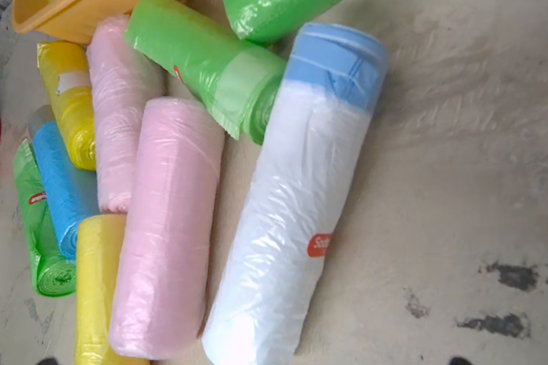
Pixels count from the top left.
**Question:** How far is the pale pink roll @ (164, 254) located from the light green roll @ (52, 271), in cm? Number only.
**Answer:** 15.1

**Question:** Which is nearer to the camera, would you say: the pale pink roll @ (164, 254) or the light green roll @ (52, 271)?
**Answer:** pale pink roll

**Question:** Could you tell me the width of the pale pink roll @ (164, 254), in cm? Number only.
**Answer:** 4.9

